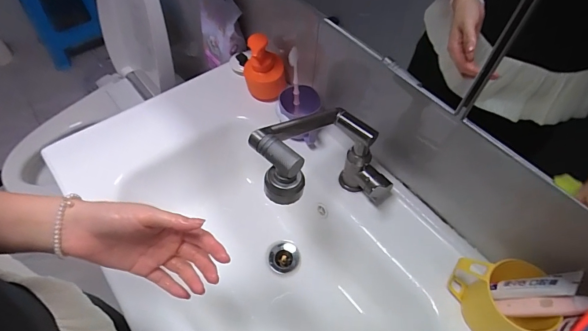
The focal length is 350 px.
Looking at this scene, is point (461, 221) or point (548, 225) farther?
point (461, 221)

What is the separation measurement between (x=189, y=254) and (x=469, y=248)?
439 mm

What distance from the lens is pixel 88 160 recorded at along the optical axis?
0.65m

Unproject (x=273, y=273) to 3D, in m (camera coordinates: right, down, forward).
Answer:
(-0.039, 0.207, 0.670)

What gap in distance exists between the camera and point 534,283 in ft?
1.42

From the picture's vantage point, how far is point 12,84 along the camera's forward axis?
1.87 meters

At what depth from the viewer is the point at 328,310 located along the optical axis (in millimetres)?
605

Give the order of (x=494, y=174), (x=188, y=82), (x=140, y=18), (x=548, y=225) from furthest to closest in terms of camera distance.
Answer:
(x=140, y=18), (x=188, y=82), (x=494, y=174), (x=548, y=225)

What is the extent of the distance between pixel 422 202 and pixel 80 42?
190.6 cm

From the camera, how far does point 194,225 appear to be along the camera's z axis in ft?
1.08

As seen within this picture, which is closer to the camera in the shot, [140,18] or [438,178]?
[438,178]

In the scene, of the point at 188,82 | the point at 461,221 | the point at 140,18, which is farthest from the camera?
the point at 140,18

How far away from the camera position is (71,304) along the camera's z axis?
1.241 feet

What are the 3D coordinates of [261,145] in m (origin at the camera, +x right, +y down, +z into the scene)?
(-0.037, -0.022, 0.395)

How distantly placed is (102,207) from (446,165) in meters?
0.51

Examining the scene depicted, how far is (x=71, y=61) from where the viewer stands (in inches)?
72.77

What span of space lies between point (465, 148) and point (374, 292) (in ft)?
0.90

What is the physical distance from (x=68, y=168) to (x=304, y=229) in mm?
447

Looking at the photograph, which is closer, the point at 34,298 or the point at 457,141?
the point at 34,298

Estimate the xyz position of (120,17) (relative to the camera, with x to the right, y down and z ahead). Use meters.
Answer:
(-0.506, -0.432, 1.022)

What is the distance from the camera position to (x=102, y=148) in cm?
65.7

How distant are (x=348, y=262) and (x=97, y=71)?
1455 mm

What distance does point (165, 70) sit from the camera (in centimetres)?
100.5
